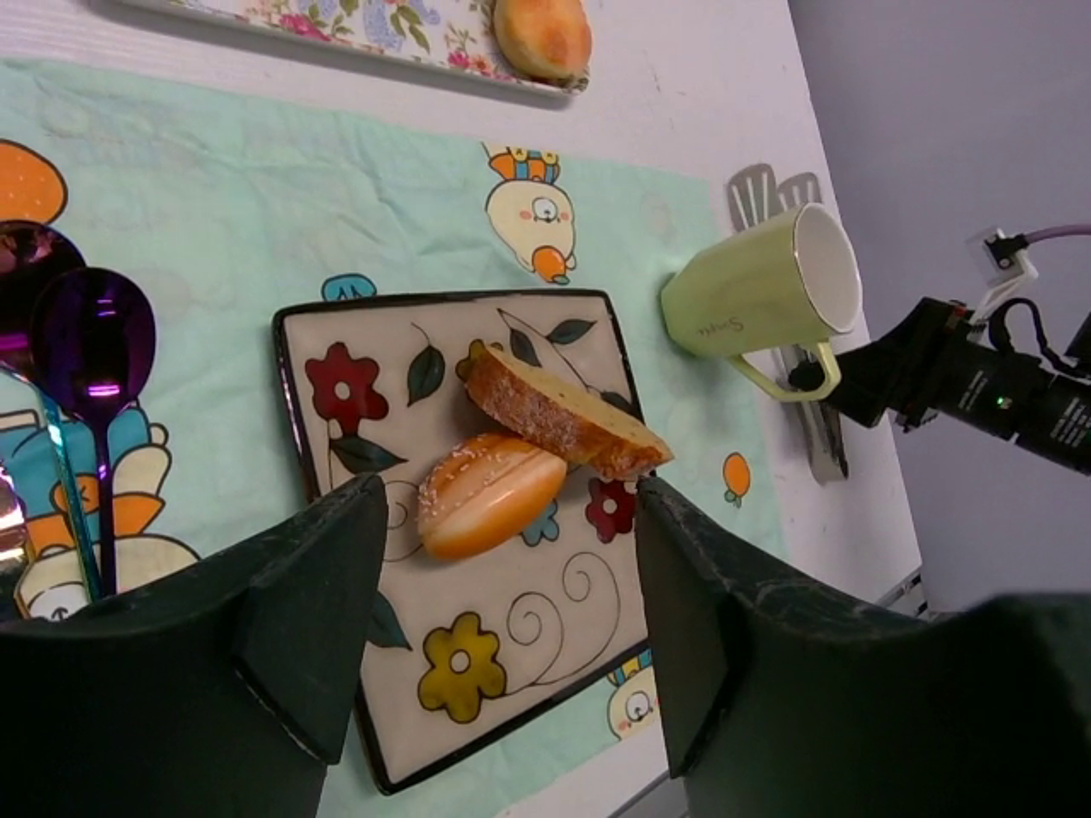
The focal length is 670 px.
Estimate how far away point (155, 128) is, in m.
0.276
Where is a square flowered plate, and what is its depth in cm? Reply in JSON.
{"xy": [512, 682], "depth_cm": 32.9}
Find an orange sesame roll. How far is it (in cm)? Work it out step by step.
Pixel: (486, 493)
Edges: (426, 550), (532, 444)
Apparent size = sqrt((532 - 426)^2 + (550 - 444)^2) = 150 px
Real size ≈ 6.7 cm
Depth = focal length * real size / apparent size = 670 * 6.7 / 150 = 29.9 cm
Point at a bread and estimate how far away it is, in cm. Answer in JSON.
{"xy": [563, 414], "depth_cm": 30.1}
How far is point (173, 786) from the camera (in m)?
0.067
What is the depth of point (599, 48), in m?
0.480
